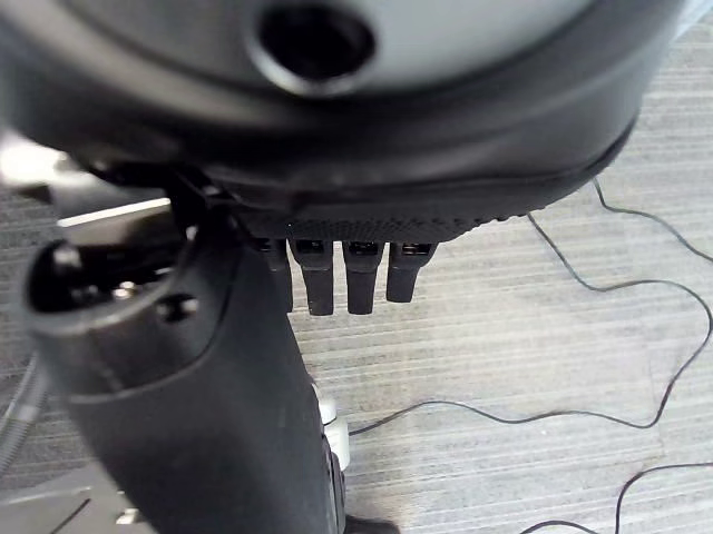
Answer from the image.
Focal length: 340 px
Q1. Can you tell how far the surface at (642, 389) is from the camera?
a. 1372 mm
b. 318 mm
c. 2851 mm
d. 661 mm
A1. d

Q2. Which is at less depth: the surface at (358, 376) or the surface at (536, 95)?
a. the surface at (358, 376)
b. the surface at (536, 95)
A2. b

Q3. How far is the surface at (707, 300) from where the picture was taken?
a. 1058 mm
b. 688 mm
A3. b

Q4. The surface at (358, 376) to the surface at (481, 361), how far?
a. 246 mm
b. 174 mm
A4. a

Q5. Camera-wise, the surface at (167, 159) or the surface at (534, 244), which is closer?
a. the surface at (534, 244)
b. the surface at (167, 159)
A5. b

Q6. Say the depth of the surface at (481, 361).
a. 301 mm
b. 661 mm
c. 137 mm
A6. b

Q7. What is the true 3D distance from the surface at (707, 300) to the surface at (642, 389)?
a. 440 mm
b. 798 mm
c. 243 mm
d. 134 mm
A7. c

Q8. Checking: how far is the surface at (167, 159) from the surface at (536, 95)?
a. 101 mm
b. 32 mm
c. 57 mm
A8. c

